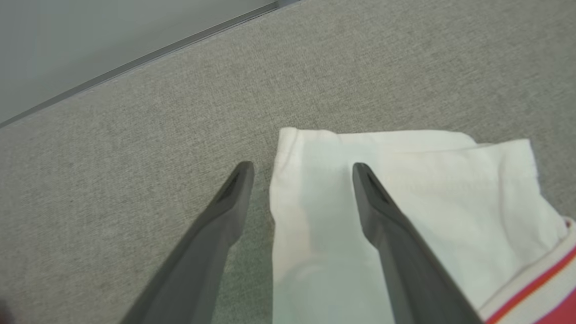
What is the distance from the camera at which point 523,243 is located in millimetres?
105

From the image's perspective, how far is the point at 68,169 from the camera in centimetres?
14.1

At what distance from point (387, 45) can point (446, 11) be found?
1.89 inches

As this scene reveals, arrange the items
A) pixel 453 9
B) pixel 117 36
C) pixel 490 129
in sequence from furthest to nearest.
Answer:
pixel 117 36, pixel 453 9, pixel 490 129

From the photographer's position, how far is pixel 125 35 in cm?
41.0

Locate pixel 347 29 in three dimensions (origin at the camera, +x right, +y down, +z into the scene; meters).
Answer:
(0.037, -0.083, 0.149)

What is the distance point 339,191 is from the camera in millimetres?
121

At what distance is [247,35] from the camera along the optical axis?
0.157 metres

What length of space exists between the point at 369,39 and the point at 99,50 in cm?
47.9

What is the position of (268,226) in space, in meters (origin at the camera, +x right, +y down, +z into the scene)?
(-0.010, 0.032, 0.123)

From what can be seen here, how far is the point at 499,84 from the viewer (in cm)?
12.7

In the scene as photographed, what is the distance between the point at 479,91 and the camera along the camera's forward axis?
0.418 ft

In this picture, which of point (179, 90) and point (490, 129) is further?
point (179, 90)

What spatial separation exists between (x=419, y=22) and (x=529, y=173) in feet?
0.339

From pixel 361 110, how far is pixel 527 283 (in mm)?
109

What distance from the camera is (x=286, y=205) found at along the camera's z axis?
121 millimetres

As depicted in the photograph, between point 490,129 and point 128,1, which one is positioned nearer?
point 490,129

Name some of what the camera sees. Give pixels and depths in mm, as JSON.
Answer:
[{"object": "white sleeve", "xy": [427, 194], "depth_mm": 116}, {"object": "pale wall", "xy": [73, 32], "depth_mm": 367}]
